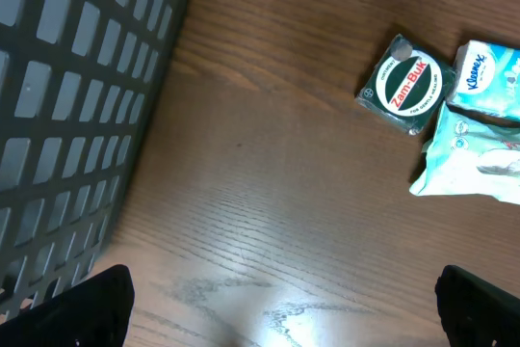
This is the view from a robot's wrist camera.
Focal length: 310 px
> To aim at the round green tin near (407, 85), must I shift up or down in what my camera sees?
up
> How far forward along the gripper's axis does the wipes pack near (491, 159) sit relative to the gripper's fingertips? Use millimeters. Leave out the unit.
167
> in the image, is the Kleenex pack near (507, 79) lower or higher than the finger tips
higher
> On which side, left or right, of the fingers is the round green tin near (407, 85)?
right
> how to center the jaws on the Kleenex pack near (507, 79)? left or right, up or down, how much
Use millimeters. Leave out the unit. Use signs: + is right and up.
(+187, +30)
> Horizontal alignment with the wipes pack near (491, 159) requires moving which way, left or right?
right
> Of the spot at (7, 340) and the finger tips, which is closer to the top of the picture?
the finger tips
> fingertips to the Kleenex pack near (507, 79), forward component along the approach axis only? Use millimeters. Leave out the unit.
195
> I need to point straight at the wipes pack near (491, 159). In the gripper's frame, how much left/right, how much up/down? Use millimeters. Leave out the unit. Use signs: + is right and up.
(+175, -30)
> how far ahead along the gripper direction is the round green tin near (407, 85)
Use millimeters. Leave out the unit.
204
